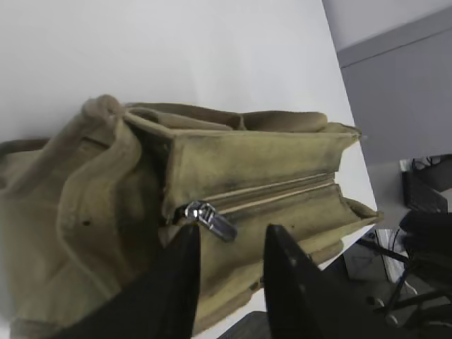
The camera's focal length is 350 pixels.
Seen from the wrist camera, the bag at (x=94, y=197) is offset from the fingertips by 5.9 cm left.
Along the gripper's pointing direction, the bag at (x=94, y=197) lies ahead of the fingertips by 3.3 cm.
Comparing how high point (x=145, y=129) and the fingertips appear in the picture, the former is higher.
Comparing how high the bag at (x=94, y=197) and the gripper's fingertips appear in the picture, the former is higher.
